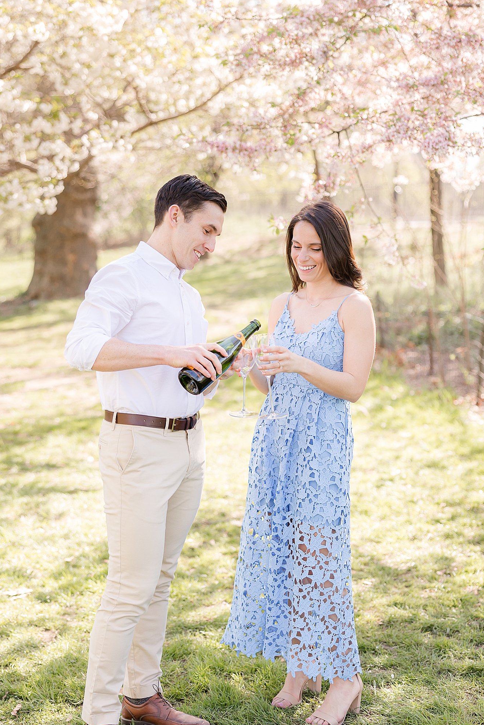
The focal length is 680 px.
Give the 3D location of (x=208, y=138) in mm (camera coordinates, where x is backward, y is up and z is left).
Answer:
(-5009, 1636, 241)

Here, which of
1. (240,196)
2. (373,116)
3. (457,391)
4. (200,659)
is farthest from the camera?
(240,196)

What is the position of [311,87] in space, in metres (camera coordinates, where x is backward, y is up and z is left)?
(-4.64, 1.85, -0.47)

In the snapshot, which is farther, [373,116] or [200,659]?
[373,116]

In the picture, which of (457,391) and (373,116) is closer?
(373,116)

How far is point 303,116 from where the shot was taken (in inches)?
194

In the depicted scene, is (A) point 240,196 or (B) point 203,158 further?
(A) point 240,196

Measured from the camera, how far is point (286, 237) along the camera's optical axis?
321 cm

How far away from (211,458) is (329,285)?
157 inches

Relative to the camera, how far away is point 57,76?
8.23m

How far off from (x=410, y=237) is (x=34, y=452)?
26.8 feet

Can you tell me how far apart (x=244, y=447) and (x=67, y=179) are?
25.6 feet

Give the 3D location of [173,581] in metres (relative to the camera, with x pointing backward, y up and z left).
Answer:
(-4.39, -1.41, 0.44)

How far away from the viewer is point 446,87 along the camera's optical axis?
4268 millimetres

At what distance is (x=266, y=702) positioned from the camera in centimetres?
307

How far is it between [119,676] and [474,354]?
757 cm

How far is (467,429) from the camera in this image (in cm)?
714

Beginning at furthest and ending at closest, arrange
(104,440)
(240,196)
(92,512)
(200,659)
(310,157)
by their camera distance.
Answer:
(240,196), (310,157), (92,512), (200,659), (104,440)

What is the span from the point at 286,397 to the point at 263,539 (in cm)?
66

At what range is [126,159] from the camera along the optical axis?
43.2 ft

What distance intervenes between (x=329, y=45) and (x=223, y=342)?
8.73 ft

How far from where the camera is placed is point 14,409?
354 inches

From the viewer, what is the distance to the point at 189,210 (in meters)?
2.70
